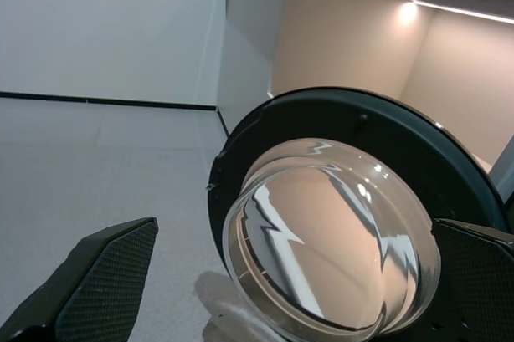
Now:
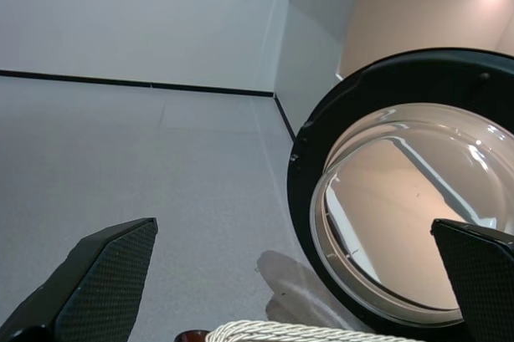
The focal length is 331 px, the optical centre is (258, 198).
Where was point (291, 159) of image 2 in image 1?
[208, 188]
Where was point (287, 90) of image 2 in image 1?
[229, 105]
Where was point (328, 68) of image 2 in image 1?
[260, 87]
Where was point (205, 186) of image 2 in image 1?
[142, 207]
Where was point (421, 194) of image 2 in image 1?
[323, 224]
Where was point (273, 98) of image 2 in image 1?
[216, 112]
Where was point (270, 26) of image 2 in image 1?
[209, 41]
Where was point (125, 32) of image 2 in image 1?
[55, 45]
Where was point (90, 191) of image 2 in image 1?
[13, 220]
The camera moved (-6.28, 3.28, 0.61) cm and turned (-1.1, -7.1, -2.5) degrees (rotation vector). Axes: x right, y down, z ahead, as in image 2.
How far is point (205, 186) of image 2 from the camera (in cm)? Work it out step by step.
Same point in image 1: (142, 207)
Lens distortion: small
Without the rotation = (142, 207) rotated by (1.1, 7.1, 2.5) degrees = (186, 196)
Parallax in x = 186 − 205 = -19 px
Pixels from centre = 186 − 258 = -72 px
Depth = (focal length × move right − pixels from centre × move ahead) / parallax = (331 × (-6.28) − (-72) × 0.61) / (-19) = (-2078.68 − (-43.92)) / (-19) = -2034.76 / (-19) = 107.1 cm
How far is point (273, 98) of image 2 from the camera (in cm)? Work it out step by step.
Same point in image 1: (216, 112)
Lens distortion: small
Without the rotation = (216, 112) rotated by (1.1, 7.1, 2.5) degrees = (261, 105)
Parallax in x = 261 − 273 = -12 px
Pixels from centre = 261 − 258 = 3 px
Depth = (focal length × move right − pixels from centre × move ahead) / parallax = (331 × (-6.28) − 3 × 0.61) / (-12) = (-2078.68 − 1.83) / (-12) = -2080.51 / (-12) = 173.4 cm
